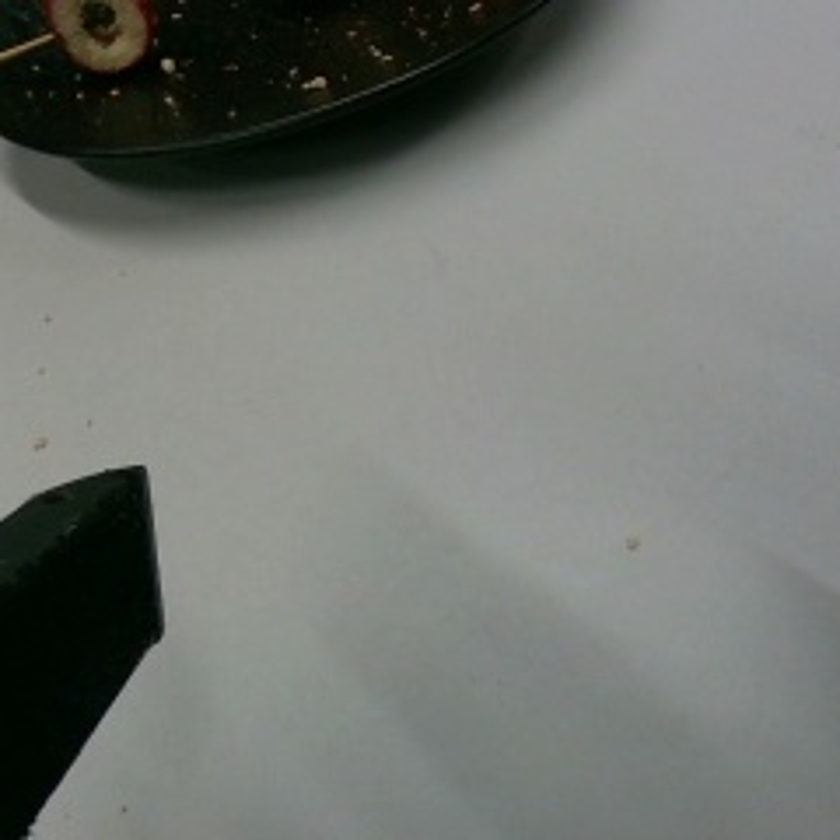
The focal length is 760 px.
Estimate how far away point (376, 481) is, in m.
0.14
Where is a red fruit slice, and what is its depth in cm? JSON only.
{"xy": [99, 36], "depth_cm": 21.9}
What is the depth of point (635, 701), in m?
0.11
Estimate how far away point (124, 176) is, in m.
0.22
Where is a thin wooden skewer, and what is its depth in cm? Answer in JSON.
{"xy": [33, 43], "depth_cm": 23.4}
